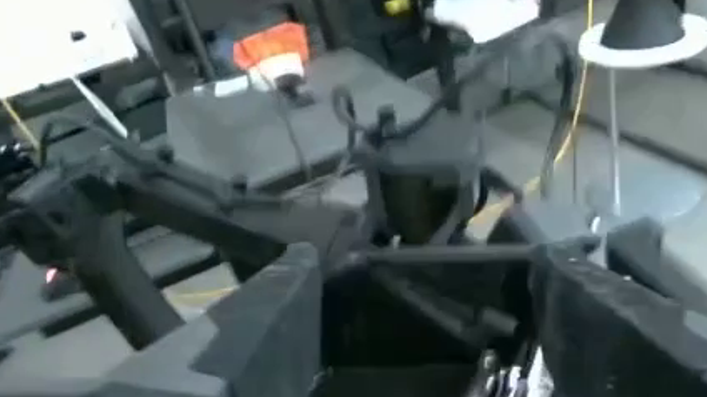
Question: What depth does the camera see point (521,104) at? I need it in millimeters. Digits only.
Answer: 3069

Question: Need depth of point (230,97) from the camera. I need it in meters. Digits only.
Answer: 1.183

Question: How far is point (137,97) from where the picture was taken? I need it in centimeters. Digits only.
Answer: 263.5

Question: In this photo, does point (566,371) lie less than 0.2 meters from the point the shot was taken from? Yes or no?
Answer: Yes.

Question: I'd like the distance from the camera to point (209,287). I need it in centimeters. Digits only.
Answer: 88.9

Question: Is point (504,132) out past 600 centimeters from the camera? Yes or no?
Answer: No.

